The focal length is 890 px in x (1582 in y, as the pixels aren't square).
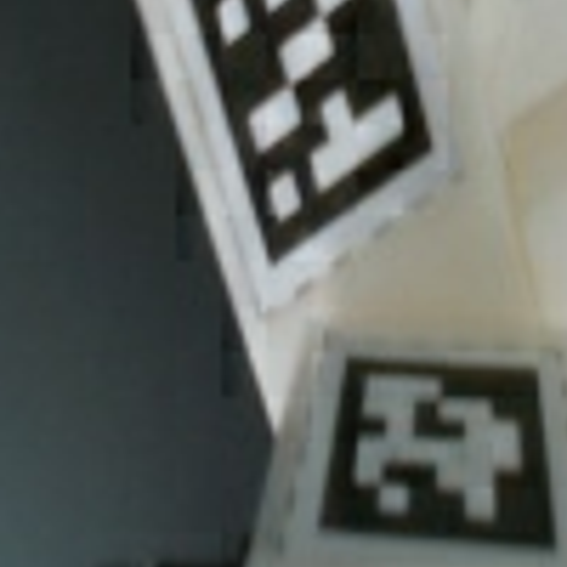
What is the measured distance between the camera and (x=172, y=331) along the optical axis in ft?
0.758

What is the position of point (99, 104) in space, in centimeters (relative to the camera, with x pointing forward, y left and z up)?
(21.6, 4.4, 2.4)

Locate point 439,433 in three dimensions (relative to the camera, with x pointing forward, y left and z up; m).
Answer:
(0.078, -0.014, -0.007)

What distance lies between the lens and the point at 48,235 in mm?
227

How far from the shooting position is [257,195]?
0.101m

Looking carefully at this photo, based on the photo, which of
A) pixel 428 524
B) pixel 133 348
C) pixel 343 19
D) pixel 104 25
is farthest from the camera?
pixel 133 348

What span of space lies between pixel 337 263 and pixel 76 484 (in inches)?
6.27

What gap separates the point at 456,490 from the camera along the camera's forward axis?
0.240 feet

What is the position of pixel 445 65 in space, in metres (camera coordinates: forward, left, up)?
(0.095, -0.018, 0.013)

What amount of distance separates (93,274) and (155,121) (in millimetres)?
29

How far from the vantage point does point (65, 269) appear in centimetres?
22.9

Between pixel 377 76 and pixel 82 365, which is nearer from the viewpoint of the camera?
pixel 377 76

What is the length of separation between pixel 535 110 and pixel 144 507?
0.535ft

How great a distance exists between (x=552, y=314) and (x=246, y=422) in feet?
0.460

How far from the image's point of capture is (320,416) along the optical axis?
80 mm

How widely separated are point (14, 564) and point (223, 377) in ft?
0.226

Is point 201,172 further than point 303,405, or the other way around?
point 201,172

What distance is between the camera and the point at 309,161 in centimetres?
10.0

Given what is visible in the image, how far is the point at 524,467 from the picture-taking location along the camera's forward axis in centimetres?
7.5

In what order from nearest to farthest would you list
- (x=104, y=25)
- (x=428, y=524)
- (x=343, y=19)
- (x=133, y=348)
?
1. (x=428, y=524)
2. (x=343, y=19)
3. (x=104, y=25)
4. (x=133, y=348)

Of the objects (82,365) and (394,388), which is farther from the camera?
(82,365)

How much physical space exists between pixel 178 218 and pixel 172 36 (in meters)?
0.126

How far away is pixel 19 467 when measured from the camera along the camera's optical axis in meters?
0.248
